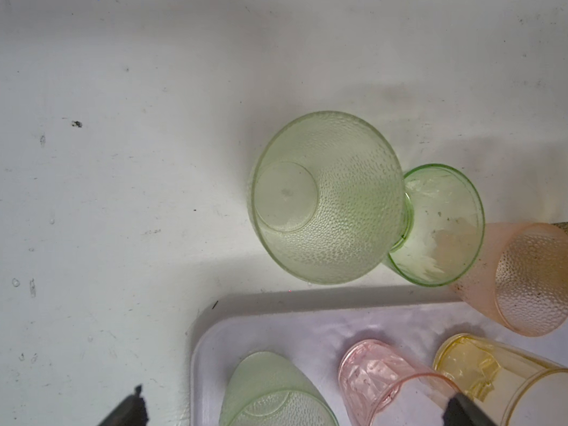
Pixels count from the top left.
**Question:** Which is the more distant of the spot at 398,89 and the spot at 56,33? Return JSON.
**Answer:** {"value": "spot at 398,89"}

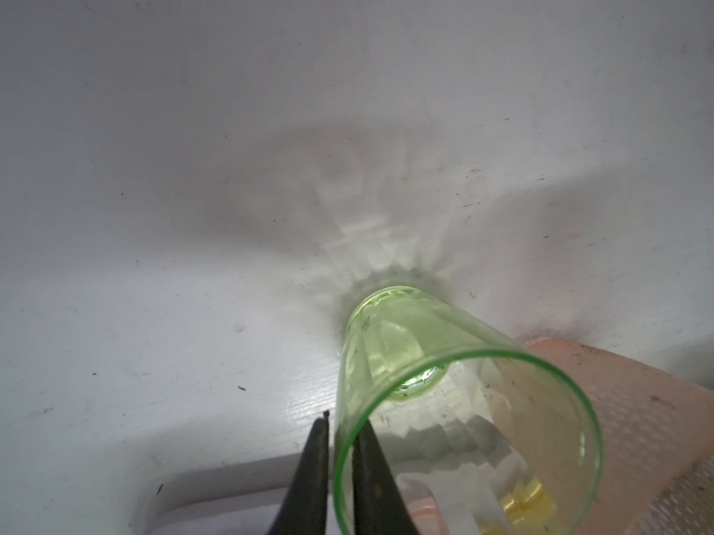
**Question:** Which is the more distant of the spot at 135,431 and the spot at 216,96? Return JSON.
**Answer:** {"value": "spot at 135,431"}

